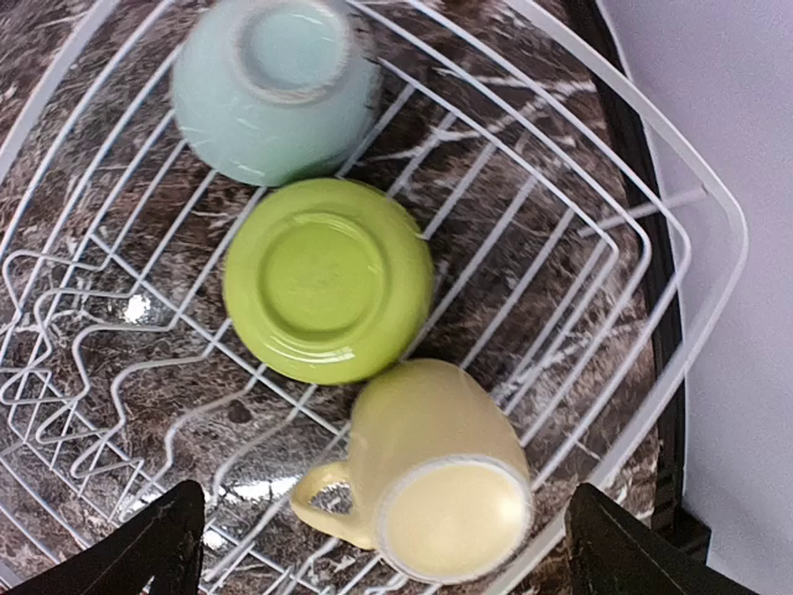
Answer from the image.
**What is the 3D position of the yellow mug relative to the camera, given as x, y, z in centimeters with axes x right, y down, z forward?**
[1.6, 5.6, 13.0]

